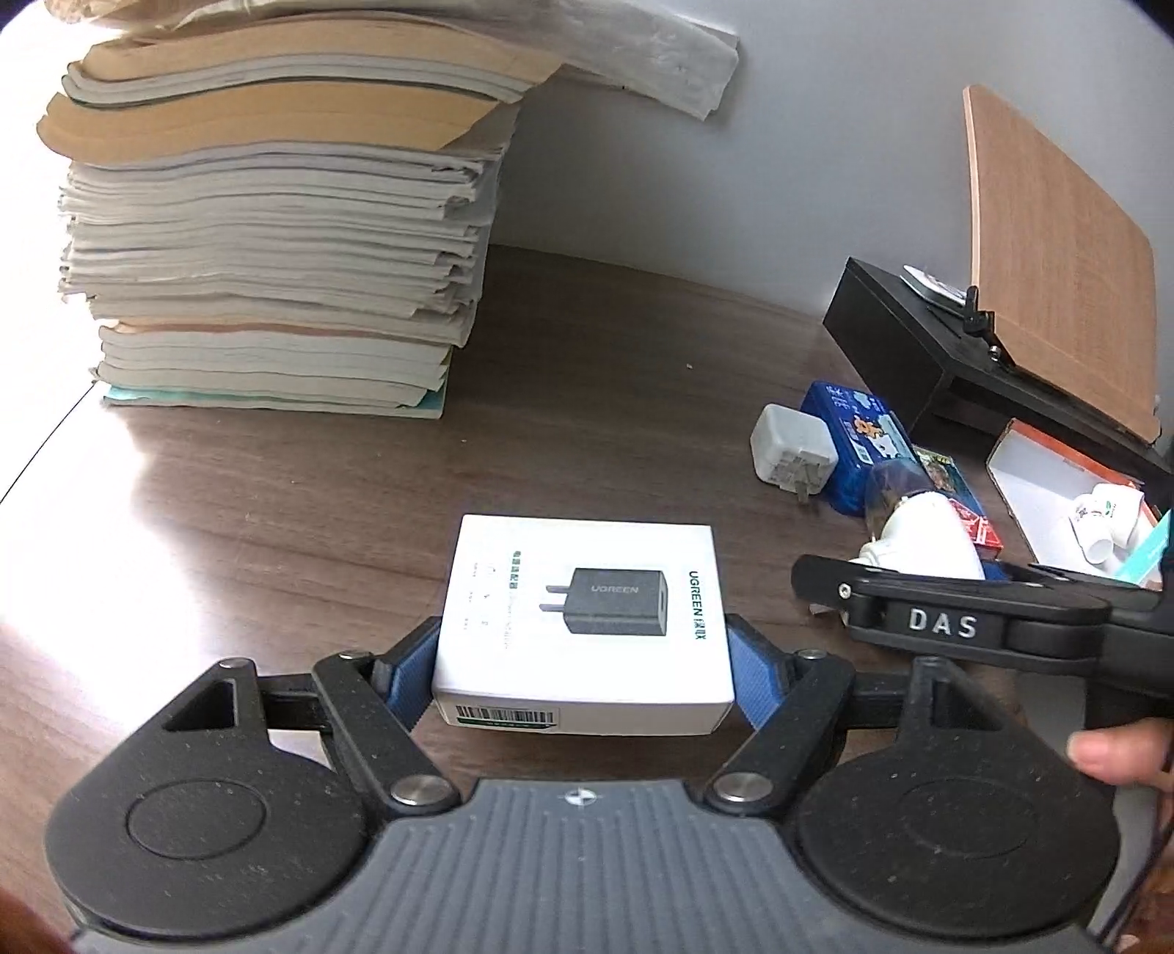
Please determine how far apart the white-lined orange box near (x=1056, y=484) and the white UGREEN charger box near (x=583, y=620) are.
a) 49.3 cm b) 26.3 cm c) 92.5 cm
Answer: a)
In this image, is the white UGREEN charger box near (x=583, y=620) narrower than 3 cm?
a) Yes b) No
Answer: b)
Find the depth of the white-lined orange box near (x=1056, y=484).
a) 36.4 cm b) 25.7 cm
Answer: a)
